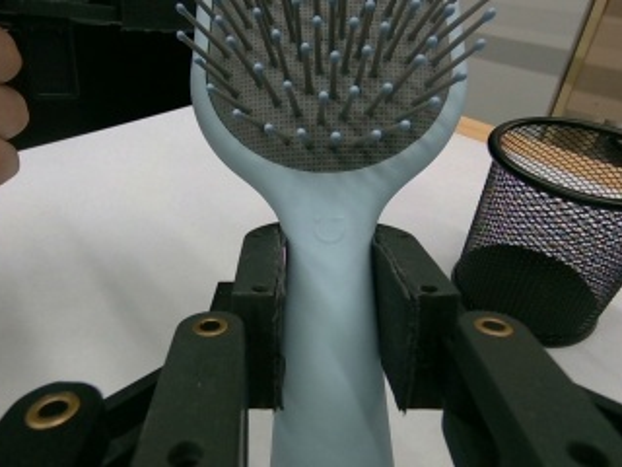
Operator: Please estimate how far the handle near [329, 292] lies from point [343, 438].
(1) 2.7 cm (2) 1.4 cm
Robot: 1
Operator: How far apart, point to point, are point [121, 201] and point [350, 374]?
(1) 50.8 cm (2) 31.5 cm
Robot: 2
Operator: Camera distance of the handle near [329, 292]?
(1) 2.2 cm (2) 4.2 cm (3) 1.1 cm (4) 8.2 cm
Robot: 4
